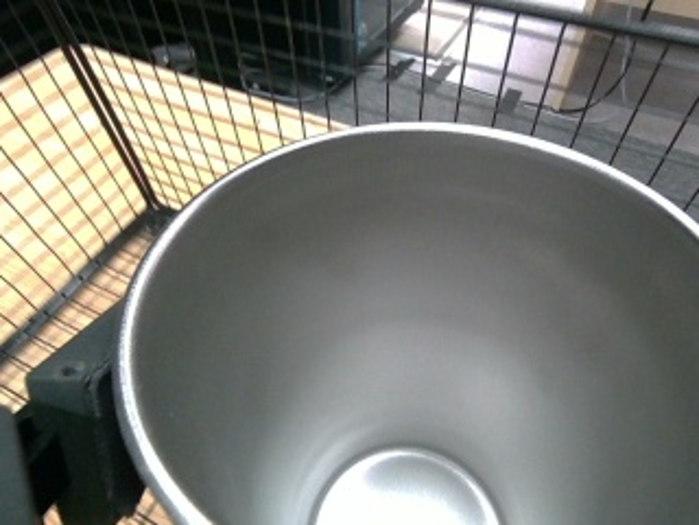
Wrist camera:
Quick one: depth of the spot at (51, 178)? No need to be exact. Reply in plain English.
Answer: I'd say 0.34 metres.
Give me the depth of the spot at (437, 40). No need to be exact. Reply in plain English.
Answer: 1.65 metres or so.
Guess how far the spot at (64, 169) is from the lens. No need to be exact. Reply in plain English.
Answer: About 0.35 metres.
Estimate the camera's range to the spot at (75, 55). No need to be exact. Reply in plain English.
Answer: About 0.23 metres from the camera.
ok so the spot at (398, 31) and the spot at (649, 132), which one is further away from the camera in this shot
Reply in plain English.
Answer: My answer is the spot at (398, 31).
